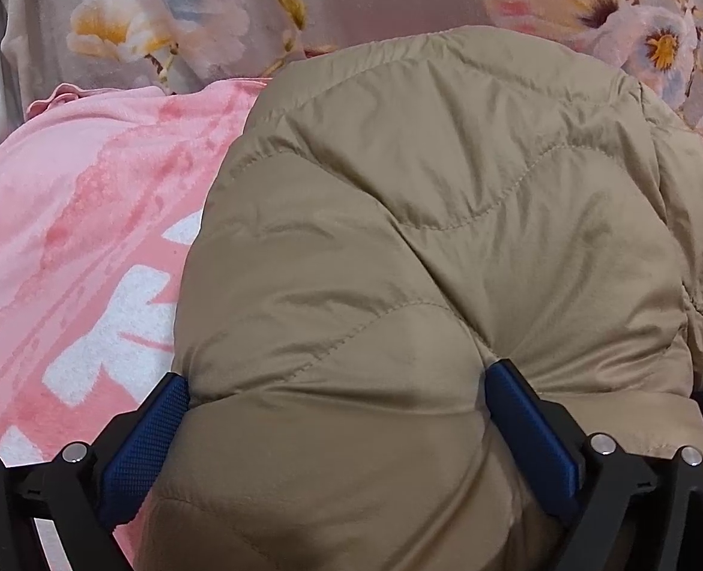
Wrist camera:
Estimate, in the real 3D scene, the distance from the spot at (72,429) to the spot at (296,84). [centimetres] 21.0
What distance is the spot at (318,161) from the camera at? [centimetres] 12.5
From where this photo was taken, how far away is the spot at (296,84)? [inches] 5.7
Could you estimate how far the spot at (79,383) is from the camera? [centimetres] 16.6
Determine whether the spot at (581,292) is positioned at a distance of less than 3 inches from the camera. No
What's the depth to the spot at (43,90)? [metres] 0.358
